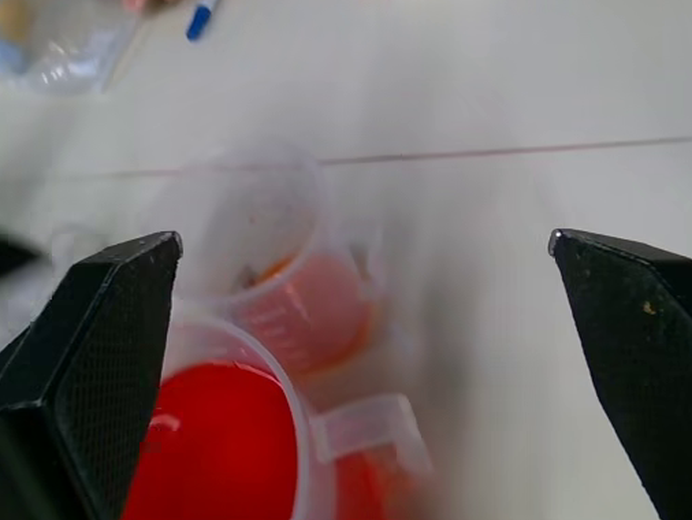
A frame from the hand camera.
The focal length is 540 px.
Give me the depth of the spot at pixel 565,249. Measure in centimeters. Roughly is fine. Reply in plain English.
The depth of the spot at pixel 565,249 is 10 centimeters.

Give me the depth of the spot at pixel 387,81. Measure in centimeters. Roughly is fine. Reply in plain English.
The depth of the spot at pixel 387,81 is 34 centimeters.

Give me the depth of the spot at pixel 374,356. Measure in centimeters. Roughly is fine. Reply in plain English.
The depth of the spot at pixel 374,356 is 25 centimeters.

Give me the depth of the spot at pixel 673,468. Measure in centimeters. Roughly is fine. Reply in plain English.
The depth of the spot at pixel 673,468 is 7 centimeters.

